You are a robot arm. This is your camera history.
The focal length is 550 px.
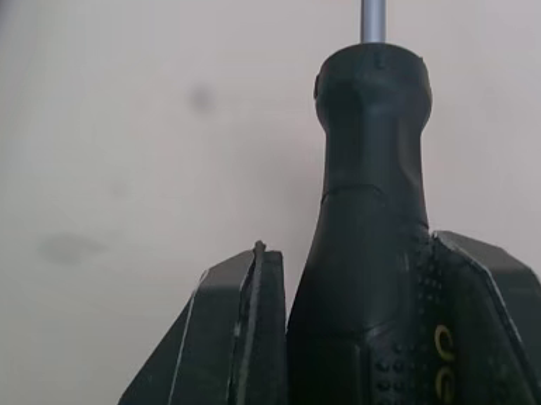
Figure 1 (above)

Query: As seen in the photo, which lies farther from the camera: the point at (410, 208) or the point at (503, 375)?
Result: The point at (410, 208).
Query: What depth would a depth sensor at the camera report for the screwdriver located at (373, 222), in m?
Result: About 0.084 m.
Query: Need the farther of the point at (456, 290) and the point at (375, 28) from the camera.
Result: The point at (375, 28).
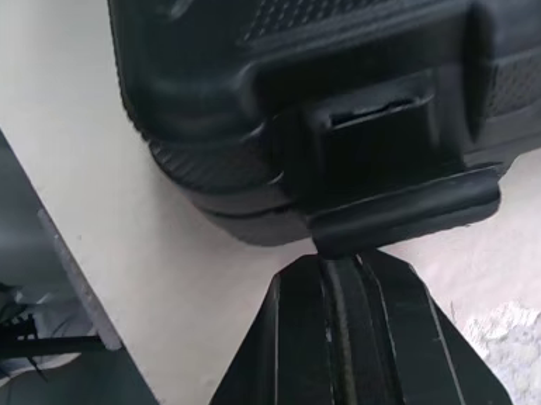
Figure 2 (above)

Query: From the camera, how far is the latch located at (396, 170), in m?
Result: About 0.085 m.
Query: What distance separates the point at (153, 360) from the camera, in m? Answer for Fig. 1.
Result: About 0.065 m.
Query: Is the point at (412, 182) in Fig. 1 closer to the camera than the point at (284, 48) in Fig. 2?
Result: No.
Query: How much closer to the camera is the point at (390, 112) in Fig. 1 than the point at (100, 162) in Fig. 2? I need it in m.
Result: 0.059 m.
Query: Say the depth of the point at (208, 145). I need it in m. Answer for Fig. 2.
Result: About 0.075 m.
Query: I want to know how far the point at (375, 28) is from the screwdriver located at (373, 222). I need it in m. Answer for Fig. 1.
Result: About 0.047 m.
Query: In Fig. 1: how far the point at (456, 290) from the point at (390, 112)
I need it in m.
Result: About 0.033 m.
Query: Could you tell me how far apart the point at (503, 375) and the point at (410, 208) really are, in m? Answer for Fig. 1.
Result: About 0.031 m.
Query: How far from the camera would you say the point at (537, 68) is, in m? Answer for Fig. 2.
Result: About 0.072 m.
